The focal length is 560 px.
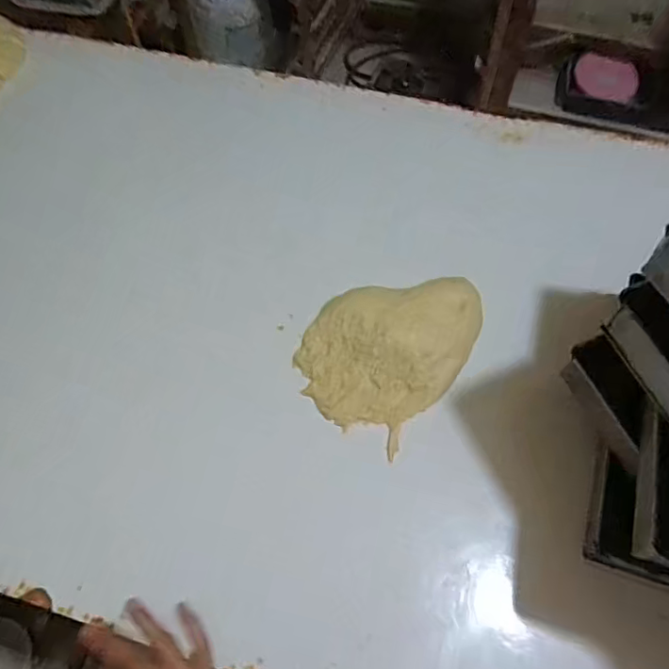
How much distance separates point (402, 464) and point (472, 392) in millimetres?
135

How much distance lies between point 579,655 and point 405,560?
8.67 inches

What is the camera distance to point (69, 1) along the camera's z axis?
1389 mm

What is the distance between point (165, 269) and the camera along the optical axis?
1.182 meters

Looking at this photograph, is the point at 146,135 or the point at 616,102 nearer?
the point at 146,135

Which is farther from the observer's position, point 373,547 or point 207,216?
point 207,216

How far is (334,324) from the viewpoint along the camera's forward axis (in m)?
0.807

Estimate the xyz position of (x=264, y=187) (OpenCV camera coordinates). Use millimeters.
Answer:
(-150, -313, 1192)

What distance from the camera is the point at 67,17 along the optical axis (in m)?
1.423

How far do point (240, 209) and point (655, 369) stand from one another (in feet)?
2.903

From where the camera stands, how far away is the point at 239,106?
1120mm

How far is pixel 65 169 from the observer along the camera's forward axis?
107.6 centimetres

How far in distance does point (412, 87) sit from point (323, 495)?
1.937 meters

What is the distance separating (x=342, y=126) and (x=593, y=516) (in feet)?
2.747

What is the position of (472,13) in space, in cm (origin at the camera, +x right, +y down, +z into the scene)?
(50.7, -117.8, 204.7)

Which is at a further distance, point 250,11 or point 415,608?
point 250,11

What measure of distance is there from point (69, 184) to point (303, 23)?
1.098 meters

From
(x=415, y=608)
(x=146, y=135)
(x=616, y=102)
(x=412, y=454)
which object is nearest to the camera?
(x=415, y=608)

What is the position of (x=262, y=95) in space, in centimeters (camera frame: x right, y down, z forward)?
(-14.4, -47.8, 111.5)

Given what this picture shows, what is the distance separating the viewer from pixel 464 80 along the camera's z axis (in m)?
2.171

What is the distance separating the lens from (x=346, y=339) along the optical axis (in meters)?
0.795

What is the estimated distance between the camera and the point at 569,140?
1030mm

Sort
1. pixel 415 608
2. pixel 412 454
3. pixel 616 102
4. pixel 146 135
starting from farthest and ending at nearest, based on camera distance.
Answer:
pixel 616 102 > pixel 146 135 > pixel 412 454 > pixel 415 608
